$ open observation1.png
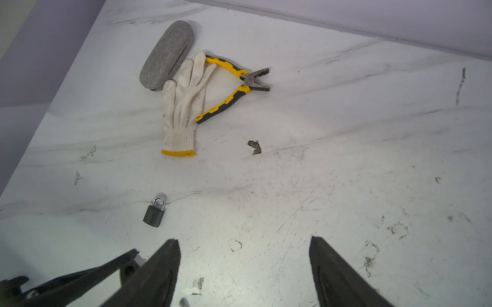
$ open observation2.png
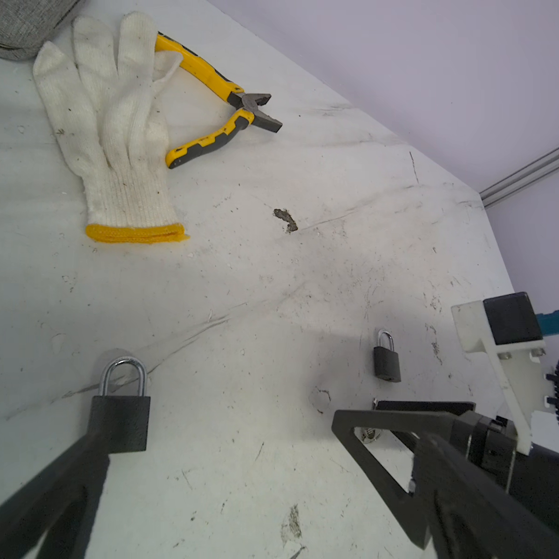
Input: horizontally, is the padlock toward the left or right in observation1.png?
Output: left
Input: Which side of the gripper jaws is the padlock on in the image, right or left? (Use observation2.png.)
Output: right
